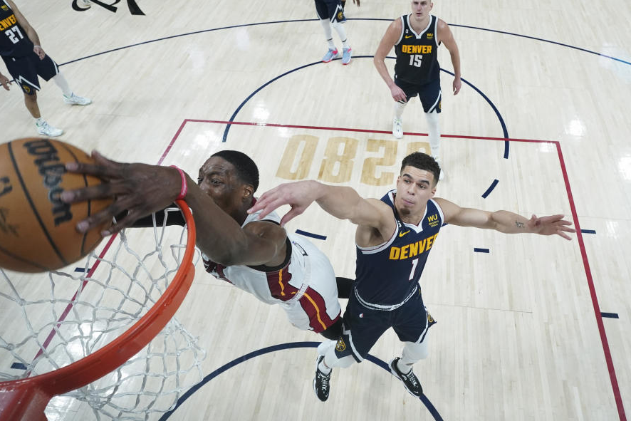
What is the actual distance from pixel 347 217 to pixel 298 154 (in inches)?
126

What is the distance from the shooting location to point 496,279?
421 cm

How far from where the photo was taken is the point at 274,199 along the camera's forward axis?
190 cm

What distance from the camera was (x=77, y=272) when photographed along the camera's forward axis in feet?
13.8

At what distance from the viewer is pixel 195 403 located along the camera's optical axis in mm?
3496

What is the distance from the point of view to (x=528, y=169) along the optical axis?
521 cm

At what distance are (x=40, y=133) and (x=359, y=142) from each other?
3.95 metres

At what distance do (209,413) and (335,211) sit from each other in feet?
6.58

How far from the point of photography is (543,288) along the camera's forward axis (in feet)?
13.6

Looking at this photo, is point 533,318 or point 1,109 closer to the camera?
point 533,318

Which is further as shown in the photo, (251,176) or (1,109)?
(1,109)

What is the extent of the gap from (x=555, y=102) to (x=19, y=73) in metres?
6.51

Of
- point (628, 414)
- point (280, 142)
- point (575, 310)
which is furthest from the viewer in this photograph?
point (280, 142)

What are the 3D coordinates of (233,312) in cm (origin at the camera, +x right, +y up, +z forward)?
(-68, -85, 407)

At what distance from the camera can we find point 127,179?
1.41 metres

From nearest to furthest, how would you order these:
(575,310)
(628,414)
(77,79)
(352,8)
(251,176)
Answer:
(251,176), (628,414), (575,310), (77,79), (352,8)

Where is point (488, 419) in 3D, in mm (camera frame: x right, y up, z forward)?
(1185, -1431, 3361)

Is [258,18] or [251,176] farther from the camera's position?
[258,18]

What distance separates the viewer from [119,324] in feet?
12.9

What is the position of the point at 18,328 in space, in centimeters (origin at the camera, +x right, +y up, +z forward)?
(-246, -97, 401)

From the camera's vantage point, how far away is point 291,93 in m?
6.46

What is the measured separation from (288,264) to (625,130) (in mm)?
5025

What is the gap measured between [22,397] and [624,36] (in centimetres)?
864
